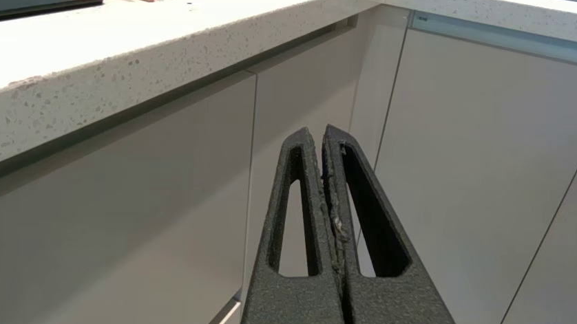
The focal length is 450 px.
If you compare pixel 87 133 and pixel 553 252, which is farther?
pixel 553 252

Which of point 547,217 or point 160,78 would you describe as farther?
point 547,217

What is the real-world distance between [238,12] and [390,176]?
56.8 cm

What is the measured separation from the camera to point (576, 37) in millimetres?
625

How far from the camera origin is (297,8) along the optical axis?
45.7cm

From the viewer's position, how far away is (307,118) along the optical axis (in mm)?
635

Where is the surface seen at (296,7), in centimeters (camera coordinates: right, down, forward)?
(0.7, -15.7, 45.4)

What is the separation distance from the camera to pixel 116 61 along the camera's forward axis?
0.906ft

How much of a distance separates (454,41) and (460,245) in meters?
0.395

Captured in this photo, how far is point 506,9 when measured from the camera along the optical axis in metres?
0.654

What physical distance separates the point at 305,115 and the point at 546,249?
51.3cm

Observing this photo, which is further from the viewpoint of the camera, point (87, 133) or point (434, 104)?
point (434, 104)

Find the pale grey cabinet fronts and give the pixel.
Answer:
(117,179)

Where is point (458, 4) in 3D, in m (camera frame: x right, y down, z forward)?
(0.257, -0.240, 0.685)

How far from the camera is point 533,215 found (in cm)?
78.4

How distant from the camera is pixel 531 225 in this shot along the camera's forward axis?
2.605ft

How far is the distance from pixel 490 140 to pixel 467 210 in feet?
0.484

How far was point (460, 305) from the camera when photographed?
3.078 feet
